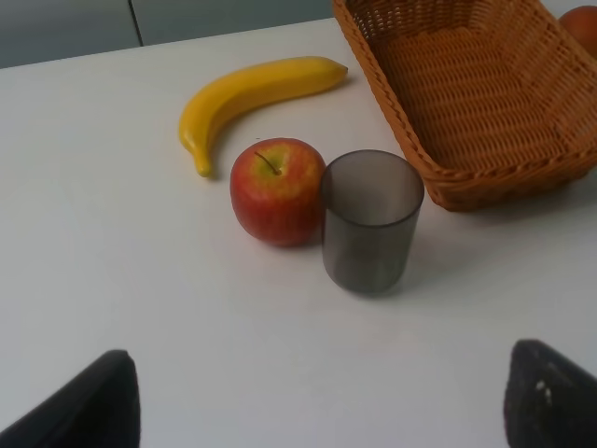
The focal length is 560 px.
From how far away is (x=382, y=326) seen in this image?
416 mm

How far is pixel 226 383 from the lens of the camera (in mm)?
390

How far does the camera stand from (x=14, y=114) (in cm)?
55.1

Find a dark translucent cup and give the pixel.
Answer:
(370, 221)

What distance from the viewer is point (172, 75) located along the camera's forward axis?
0.589 meters

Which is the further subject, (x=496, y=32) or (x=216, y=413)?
(x=496, y=32)

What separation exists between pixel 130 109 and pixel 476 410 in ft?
1.347

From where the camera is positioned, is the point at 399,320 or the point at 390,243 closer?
the point at 390,243

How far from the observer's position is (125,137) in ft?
1.750

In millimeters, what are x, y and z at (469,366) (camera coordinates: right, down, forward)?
(116, 97, 398)

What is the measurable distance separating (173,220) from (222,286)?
0.079 metres

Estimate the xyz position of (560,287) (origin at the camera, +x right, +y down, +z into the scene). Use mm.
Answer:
(195, 46, 435)

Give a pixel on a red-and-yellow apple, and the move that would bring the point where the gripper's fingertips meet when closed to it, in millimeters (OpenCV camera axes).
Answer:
[276, 189], offset (-23, -58, 287)

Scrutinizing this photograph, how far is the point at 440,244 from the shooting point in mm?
460

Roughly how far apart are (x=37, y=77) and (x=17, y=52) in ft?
0.317

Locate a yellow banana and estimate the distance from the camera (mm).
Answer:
(252, 93), 541 mm

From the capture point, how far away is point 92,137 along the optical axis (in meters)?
0.533

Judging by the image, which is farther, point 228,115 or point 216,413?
point 228,115

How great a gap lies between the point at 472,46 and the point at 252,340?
385 millimetres

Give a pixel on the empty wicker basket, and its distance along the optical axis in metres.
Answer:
(503,173), 0.415 metres

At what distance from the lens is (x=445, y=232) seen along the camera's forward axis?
46.7 cm
